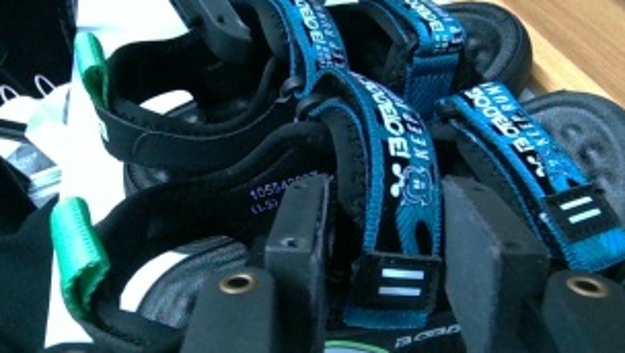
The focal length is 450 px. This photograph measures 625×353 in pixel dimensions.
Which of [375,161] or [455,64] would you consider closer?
[375,161]

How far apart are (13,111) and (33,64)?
136mm

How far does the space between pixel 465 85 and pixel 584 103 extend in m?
0.044

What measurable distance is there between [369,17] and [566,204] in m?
0.111

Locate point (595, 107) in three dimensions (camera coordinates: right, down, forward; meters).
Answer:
(0.098, -0.024, 0.148)

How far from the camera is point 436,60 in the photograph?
0.529 feet

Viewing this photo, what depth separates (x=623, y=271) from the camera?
0.348ft

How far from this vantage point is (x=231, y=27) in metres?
0.165

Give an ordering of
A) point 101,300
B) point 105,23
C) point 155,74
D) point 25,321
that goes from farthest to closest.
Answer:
point 105,23 → point 25,321 → point 155,74 → point 101,300

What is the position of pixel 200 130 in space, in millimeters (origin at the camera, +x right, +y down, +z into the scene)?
(-38, -16, 155)

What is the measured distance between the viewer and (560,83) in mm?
195

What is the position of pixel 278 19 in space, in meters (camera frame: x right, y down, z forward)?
(-0.011, -0.054, 0.155)

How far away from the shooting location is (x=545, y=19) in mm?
229

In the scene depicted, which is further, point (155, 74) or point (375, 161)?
point (155, 74)

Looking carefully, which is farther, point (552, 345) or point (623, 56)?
point (623, 56)

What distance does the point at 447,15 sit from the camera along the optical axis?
162 millimetres

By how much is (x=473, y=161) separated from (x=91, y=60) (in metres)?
0.123

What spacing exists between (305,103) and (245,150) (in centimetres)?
4.3

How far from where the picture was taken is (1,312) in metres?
0.314

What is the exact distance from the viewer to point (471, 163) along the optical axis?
132 millimetres

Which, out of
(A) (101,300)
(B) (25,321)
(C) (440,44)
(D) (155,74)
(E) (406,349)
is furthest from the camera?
(B) (25,321)

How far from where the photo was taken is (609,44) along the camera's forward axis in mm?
208

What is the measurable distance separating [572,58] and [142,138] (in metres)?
0.196
